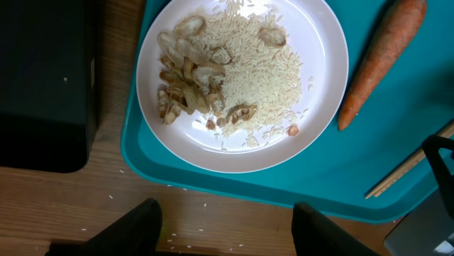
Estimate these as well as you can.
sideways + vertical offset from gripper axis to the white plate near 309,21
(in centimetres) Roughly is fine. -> Go 7 cm to the right and 7 cm up.
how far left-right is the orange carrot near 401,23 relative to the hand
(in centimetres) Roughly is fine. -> Estimate: 14 cm to the right.
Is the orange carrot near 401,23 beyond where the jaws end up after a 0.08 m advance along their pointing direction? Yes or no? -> yes
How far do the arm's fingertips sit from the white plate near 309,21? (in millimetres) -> I'd put it at 171 mm.
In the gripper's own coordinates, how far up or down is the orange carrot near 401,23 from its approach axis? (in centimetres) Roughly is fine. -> It's 7 cm up.
